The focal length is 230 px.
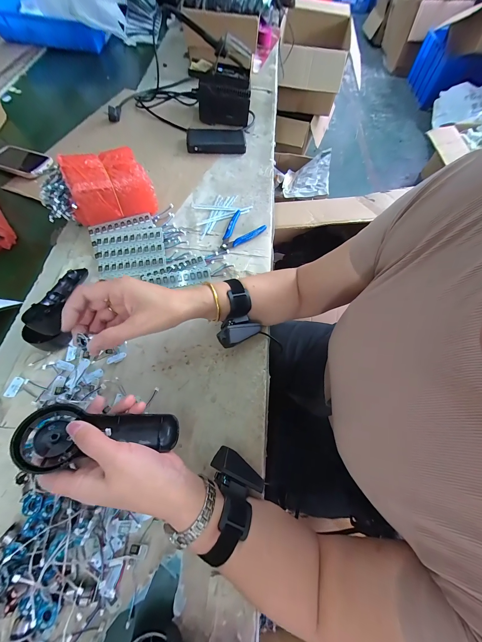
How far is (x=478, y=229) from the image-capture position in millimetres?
183

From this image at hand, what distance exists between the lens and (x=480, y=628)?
13.4cm

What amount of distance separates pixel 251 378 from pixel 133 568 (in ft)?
0.897

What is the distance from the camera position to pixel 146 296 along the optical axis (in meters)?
0.281

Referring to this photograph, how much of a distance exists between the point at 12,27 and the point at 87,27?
0.919 feet

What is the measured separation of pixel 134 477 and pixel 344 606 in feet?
0.793

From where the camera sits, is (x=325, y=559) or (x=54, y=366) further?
(x=54, y=366)

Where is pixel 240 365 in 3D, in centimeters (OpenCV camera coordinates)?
(-0.2, 7.5, 39.1)

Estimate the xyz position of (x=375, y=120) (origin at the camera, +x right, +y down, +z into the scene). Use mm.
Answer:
(1177, -1752, 2039)

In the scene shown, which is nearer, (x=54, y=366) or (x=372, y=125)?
(x=54, y=366)

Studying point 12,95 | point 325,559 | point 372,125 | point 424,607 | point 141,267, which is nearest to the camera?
point 424,607

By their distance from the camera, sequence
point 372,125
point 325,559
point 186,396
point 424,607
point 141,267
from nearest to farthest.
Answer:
point 424,607 < point 325,559 < point 186,396 < point 141,267 < point 372,125

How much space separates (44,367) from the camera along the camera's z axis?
14.56 inches

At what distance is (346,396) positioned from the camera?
309 mm

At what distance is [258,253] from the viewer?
0.497m

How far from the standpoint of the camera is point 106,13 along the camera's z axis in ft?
2.582

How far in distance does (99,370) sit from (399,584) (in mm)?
422

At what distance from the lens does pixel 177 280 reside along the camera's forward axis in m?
0.448

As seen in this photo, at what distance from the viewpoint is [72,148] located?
0.630 m

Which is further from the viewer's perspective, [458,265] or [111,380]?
[111,380]

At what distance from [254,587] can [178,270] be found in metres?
0.450

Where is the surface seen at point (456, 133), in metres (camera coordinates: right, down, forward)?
(1.290, -1.124, 1.397)

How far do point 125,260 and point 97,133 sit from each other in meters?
0.477
